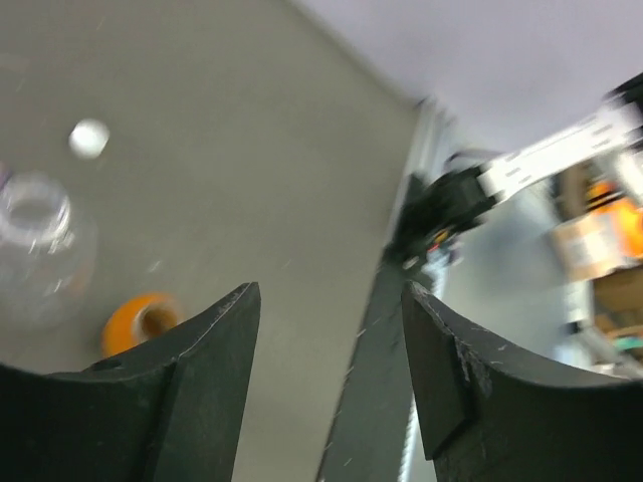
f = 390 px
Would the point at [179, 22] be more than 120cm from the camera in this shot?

no

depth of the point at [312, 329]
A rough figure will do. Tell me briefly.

Around 50cm.

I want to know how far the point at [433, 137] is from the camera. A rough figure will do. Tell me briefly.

About 80cm.

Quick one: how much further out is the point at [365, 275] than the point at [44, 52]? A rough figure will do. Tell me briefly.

Around 15cm deeper.

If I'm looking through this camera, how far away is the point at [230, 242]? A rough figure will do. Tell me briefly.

It's about 48cm away.

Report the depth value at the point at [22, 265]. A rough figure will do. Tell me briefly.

The point at [22, 265] sits about 22cm away.

